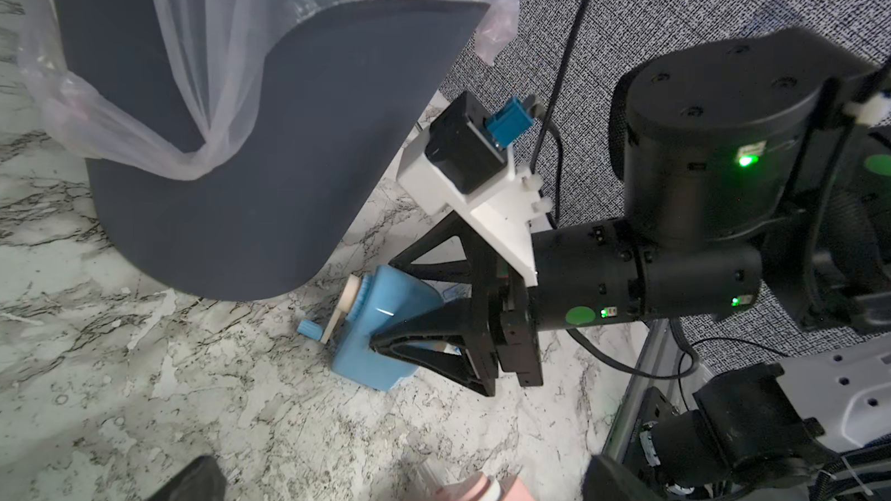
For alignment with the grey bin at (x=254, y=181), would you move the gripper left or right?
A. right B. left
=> B
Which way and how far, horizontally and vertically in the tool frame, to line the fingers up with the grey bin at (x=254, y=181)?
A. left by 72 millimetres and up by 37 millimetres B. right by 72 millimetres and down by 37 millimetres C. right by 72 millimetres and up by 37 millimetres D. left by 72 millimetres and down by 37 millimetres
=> A
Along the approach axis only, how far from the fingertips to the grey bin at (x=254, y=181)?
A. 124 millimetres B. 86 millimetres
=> A
